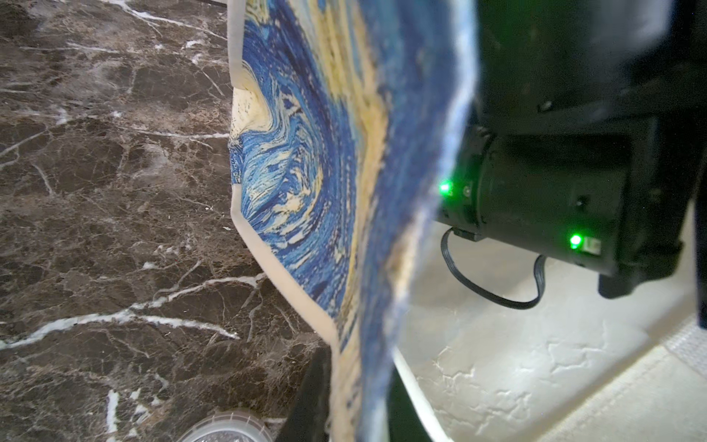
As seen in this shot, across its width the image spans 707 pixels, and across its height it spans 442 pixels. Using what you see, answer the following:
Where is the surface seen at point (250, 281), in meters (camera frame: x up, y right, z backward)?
(-0.055, -0.096, -0.239)

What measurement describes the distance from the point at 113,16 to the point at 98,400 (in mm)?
393

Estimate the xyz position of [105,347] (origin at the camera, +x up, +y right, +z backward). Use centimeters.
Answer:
(-9.4, -19.3, -19.4)

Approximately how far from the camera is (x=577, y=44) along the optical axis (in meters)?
0.06

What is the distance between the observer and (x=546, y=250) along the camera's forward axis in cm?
10.1

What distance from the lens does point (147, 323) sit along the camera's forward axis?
20.7cm

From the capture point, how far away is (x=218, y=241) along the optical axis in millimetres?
244

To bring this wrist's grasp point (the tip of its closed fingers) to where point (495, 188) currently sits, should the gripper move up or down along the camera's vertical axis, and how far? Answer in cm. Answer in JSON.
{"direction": "up", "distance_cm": 6.4}

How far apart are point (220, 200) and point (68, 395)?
0.17m

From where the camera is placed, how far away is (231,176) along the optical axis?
0.27m

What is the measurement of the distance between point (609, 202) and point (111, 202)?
0.34 metres

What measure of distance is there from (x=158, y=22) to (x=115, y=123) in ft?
0.51

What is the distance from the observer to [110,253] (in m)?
0.22

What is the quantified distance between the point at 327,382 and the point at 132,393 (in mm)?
211

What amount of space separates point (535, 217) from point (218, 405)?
0.25m

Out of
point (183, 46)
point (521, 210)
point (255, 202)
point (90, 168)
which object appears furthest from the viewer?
point (183, 46)

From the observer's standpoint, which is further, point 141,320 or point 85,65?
point 85,65

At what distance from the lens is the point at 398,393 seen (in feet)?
0.23

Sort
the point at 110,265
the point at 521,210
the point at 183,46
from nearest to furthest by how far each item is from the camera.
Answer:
the point at 521,210
the point at 110,265
the point at 183,46

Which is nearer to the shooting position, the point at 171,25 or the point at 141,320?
the point at 141,320

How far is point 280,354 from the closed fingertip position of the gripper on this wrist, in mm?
157

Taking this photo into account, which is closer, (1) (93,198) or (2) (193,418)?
(2) (193,418)

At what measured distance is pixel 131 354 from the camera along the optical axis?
0.20 metres

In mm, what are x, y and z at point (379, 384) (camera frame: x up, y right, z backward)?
(-44, 8, -70)

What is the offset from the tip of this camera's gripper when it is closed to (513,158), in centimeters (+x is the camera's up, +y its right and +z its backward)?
(7.5, 6.9, -1.0)

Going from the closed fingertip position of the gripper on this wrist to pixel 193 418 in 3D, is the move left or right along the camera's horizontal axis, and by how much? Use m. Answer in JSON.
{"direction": "left", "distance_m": 0.123}

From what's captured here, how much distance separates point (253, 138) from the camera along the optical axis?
0.20 meters
